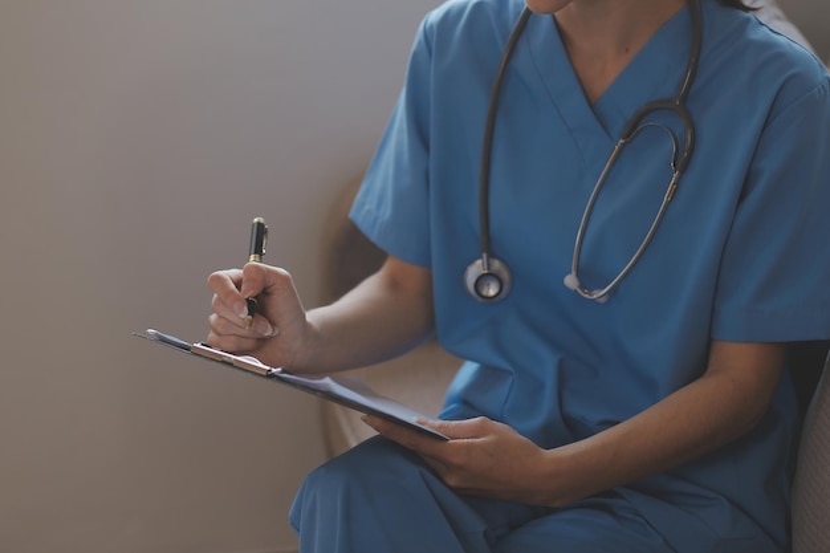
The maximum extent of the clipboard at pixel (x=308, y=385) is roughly 0.29 meters.
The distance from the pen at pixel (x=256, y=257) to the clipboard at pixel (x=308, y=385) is 0.23 meters.
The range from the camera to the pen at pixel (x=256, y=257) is 1.76 meters.
